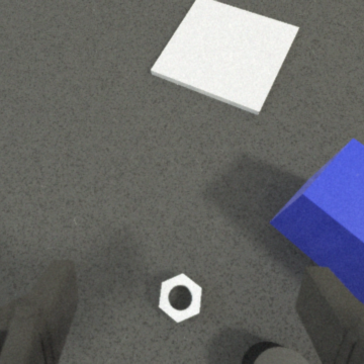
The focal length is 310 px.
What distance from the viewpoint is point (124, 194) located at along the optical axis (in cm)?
24.0

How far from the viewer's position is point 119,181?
0.244 meters

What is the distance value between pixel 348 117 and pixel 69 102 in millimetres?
242

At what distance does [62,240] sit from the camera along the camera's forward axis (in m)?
0.225

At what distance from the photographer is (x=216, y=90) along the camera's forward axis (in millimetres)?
271

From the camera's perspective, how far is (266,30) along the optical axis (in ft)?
0.973

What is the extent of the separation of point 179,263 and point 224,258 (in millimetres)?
33

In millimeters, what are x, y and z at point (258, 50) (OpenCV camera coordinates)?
(69, -120, 287)

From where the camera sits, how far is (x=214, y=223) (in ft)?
0.764

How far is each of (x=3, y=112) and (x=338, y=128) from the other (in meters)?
0.290

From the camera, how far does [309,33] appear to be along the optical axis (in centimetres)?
30.3

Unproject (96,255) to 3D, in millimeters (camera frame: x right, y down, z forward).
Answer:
(-63, 54, 222)

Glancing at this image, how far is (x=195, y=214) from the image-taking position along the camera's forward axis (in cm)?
23.5

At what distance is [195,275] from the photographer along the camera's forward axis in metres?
0.219

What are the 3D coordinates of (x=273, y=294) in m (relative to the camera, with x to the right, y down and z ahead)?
(0.062, 0.077, 0.216)

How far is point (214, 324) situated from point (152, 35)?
0.261 metres
